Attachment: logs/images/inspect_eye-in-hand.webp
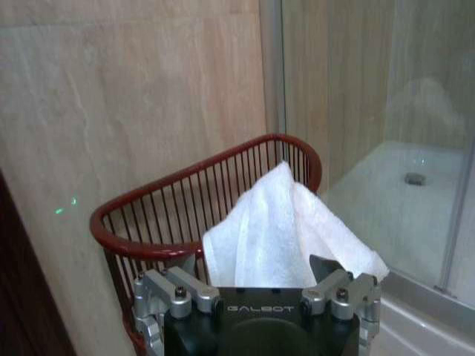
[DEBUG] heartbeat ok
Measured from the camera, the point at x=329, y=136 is 21.0 inches away.
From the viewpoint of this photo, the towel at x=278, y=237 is 9.8 inches away.
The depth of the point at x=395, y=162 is 17.6 inches.
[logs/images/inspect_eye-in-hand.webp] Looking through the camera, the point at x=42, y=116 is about 13.1 inches away.
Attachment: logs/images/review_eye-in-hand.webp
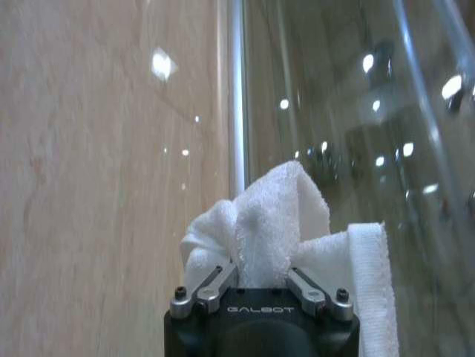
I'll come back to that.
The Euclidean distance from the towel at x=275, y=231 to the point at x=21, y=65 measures 11.9 inches.
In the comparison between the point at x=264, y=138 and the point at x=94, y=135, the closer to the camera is the point at x=94, y=135.
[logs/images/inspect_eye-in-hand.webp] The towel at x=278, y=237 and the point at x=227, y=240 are 2.2 inches apart.
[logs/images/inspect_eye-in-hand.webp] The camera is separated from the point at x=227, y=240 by 10.6 inches.
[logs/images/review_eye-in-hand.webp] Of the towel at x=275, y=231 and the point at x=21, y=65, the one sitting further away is the point at x=21, y=65.
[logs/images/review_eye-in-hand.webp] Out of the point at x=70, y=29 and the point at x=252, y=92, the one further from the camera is the point at x=252, y=92.
